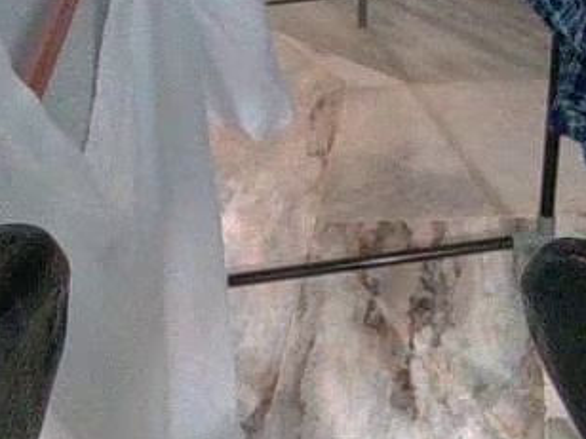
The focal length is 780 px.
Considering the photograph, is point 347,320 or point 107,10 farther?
point 347,320

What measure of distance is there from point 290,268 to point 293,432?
0.741 feet

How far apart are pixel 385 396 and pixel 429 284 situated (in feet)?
0.584

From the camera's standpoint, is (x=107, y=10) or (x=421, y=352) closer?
(x=107, y=10)

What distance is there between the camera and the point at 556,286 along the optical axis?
9.6cm

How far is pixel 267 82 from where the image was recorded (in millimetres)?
550

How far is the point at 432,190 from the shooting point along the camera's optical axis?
1123mm

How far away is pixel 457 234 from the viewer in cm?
106.8

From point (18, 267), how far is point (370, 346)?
0.884 m

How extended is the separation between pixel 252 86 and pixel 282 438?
0.471m

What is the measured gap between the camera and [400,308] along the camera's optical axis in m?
0.984

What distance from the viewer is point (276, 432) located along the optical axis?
0.873 meters

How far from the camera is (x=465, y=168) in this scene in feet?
3.795

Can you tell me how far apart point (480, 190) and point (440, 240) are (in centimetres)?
11.6

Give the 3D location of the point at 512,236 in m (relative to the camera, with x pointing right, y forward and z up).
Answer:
(0.289, 1.024, -0.023)

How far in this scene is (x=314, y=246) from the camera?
41.46 inches

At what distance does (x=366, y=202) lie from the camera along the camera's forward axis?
3.636ft

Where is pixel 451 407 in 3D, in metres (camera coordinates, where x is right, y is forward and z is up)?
(0.184, 0.895, -0.219)

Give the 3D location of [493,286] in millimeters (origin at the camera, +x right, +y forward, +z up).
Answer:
(261, 1010, -87)

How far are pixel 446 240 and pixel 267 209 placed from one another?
253 millimetres

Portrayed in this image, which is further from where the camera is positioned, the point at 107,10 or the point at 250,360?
the point at 250,360
